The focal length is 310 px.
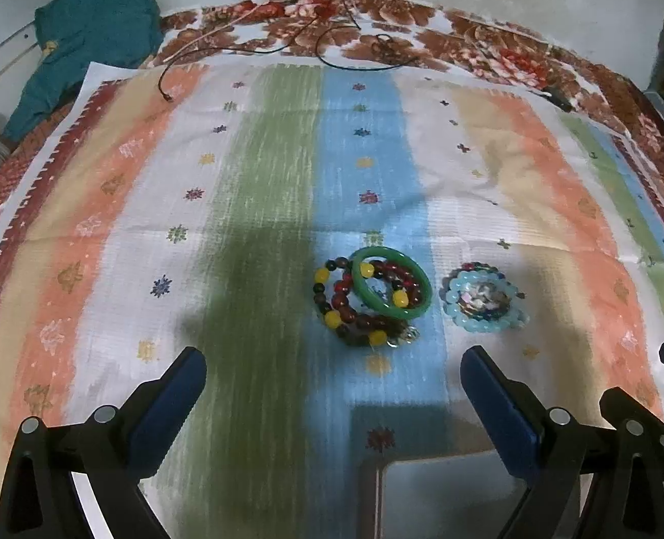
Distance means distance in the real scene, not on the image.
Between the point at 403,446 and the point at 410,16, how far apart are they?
87.1 centimetres

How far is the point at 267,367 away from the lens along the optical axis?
0.22 meters

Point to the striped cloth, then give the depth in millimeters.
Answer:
[252, 213], 299 millimeters

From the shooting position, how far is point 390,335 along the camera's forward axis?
0.24 m

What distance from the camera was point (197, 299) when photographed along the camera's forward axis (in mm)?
246

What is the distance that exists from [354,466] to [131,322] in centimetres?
21.5

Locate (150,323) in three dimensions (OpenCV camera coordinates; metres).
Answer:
(-0.153, 0.046, 0.230)

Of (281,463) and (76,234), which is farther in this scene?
(76,234)

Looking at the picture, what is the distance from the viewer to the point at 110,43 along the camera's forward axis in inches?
16.93

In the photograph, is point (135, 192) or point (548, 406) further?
point (135, 192)

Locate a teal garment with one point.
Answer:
(94, 39)

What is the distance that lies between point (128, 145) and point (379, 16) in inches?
25.88

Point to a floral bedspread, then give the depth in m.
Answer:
[379,24], 0.577 m

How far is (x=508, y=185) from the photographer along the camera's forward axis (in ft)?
1.11

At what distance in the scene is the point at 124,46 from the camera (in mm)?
453

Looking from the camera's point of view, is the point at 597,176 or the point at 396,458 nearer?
the point at 396,458

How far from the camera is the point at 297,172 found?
0.33m

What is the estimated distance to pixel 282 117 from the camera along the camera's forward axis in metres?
0.38

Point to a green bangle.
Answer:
(391, 288)

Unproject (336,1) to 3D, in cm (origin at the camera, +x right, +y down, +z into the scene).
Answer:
(1.0, -68.9, 58.9)

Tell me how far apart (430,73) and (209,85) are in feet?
1.34
